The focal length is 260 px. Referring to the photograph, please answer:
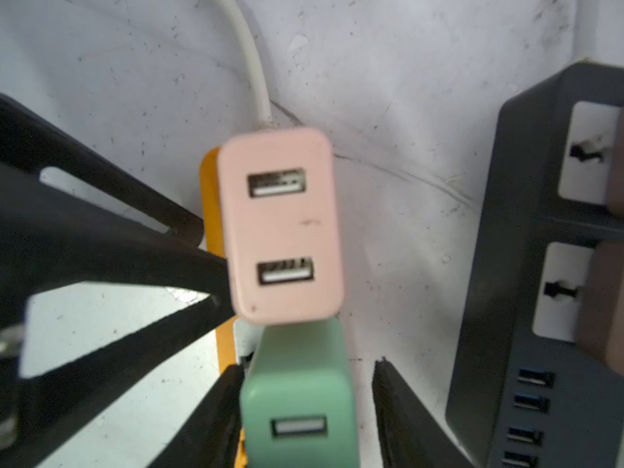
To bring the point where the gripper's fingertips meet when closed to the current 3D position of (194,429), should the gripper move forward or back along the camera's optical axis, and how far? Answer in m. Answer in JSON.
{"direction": "back", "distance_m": 0.028}

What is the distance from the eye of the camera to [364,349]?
13.6 centimetres

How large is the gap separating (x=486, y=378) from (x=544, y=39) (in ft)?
0.492

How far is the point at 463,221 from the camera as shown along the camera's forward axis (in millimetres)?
132

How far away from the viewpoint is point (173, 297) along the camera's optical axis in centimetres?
13.5

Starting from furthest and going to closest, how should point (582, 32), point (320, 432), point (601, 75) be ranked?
1. point (582, 32)
2. point (601, 75)
3. point (320, 432)

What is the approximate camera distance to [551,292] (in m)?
0.103

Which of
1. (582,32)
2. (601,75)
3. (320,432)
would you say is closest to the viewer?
(320,432)

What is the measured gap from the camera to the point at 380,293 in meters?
0.135

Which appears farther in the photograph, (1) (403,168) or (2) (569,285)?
(1) (403,168)

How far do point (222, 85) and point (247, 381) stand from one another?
0.414 ft

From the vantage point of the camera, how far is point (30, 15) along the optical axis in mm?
129

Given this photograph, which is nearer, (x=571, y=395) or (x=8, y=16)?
(x=571, y=395)

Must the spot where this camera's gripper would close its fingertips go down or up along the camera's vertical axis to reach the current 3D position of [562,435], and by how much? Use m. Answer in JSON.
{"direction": "down", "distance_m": 0.024}

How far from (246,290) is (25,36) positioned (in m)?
0.186

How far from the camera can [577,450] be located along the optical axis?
106mm

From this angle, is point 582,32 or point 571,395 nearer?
point 571,395

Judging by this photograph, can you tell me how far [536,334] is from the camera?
0.103 m

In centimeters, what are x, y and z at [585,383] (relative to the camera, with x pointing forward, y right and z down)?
(10.4, 10.4, 5.3)

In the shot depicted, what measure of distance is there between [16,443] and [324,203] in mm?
79

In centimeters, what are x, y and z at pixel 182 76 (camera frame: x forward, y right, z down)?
(13.0, -6.5, -7.5)

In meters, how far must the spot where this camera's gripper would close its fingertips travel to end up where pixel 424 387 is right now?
0.077

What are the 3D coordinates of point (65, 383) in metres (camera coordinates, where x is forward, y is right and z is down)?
(0.066, -0.062, 0.035)

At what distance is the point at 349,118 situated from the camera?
130 millimetres

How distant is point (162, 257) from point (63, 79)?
0.453 feet

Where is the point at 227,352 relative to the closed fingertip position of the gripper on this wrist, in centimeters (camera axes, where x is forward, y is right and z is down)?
(0.9, -3.0, -0.4)
